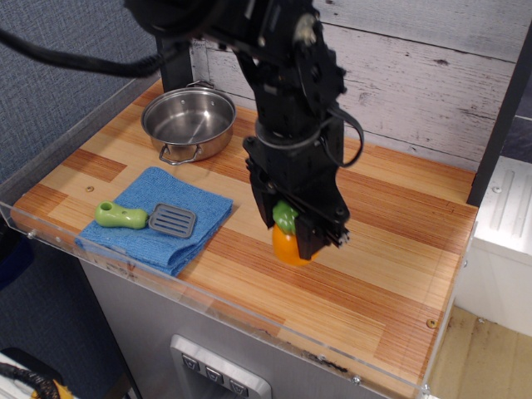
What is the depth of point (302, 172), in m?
0.318
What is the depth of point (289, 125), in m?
0.285
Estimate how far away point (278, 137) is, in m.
0.295
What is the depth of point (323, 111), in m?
0.288
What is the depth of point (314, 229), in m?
0.327
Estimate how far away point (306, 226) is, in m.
0.328
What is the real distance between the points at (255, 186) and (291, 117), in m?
0.095
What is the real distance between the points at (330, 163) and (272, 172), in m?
0.039
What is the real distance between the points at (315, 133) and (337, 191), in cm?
4.6
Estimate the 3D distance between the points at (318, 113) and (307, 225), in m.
0.079
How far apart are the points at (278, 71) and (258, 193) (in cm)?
11.0
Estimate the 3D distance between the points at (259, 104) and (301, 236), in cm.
10.2
